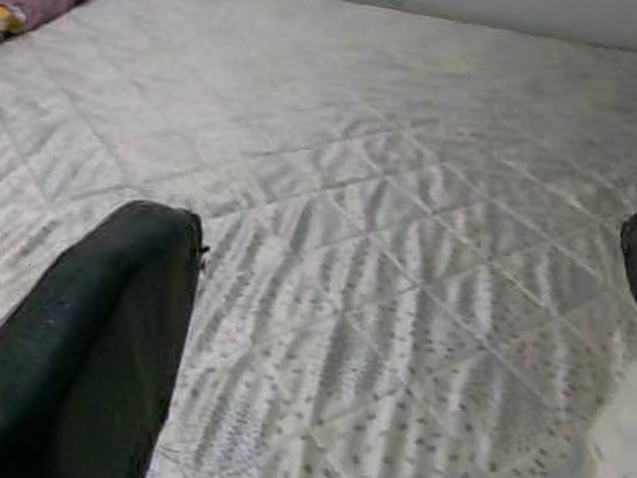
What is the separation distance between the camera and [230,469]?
483 mm

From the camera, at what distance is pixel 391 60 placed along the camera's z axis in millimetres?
1072

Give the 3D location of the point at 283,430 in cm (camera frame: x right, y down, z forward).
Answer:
(-2.5, 14.3, 51.1)

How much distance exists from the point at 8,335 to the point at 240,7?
121.9 cm

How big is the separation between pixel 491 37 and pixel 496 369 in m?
0.807

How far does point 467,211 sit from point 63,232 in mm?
432

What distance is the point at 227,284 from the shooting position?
63.1cm

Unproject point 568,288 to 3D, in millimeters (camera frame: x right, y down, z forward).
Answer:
(256, 51, 663)

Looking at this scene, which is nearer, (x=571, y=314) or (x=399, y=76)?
(x=571, y=314)

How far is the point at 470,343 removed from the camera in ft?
1.945

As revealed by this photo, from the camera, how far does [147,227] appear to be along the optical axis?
86 mm

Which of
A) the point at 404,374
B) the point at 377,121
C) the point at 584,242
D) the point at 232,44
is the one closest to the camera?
the point at 404,374

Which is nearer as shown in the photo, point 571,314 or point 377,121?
point 571,314

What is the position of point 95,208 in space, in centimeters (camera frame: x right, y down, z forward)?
(-23.3, -3.3, 70.7)

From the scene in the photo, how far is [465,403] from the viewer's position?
0.542 metres

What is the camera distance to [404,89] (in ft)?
3.241

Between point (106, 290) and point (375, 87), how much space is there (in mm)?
948

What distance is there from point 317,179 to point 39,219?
30.0cm

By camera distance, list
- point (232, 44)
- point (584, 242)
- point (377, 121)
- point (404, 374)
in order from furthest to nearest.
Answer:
point (232, 44) > point (377, 121) > point (584, 242) > point (404, 374)

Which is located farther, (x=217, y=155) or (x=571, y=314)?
(x=217, y=155)

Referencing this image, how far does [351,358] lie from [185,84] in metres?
0.539

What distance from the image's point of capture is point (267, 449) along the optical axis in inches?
19.54

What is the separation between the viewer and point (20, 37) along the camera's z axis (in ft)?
3.347
